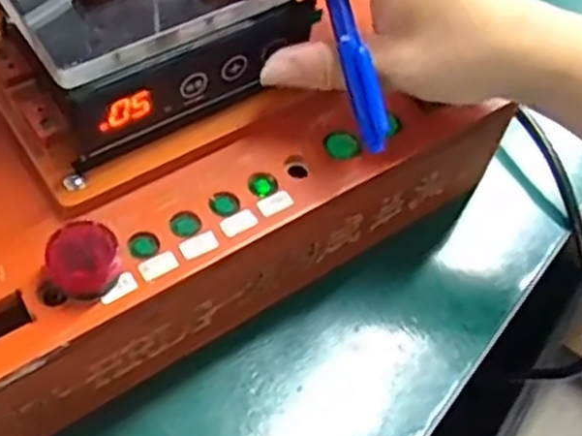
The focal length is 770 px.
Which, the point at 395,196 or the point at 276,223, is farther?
the point at 395,196

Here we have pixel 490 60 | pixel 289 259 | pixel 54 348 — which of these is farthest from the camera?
pixel 289 259

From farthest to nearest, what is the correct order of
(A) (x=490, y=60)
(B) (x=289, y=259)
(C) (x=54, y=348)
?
(B) (x=289, y=259) > (A) (x=490, y=60) > (C) (x=54, y=348)

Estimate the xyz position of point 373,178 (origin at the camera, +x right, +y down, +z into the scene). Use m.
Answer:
(0.039, -0.019, 0.370)

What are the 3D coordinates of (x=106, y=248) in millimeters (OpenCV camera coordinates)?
(-74, 12, 307)

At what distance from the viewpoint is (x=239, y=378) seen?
529 millimetres

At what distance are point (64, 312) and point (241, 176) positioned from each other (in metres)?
0.098

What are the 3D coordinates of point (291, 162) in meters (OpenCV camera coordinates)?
(0.000, -0.026, 0.352)

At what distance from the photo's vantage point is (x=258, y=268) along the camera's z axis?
1.156ft

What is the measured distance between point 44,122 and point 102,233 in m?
0.060

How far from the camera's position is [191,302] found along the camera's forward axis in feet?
1.107

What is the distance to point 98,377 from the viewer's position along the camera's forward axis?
33.1cm

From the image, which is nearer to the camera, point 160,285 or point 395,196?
point 160,285

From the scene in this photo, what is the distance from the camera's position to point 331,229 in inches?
14.63

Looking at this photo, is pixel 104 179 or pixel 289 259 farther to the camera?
pixel 289 259

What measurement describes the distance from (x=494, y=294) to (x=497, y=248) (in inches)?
14.91

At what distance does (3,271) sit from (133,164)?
7.1 centimetres

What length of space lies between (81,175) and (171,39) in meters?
0.075

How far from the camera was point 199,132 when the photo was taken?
34.9cm

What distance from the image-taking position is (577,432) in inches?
44.38

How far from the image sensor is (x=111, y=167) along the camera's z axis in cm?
33.1

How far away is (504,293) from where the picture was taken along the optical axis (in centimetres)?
48.7
